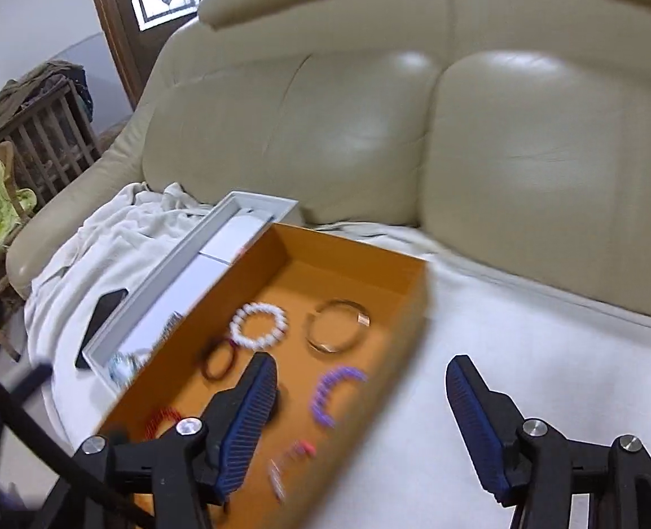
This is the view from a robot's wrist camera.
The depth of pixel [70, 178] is 156.1 centimeters.
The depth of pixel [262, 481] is 25.0 centimeters.
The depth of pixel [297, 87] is 50.1 centimeters.
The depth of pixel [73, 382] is 40.0 centimeters.
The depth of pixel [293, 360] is 32.9 centimeters.
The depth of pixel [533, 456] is 6.2 centimeters.
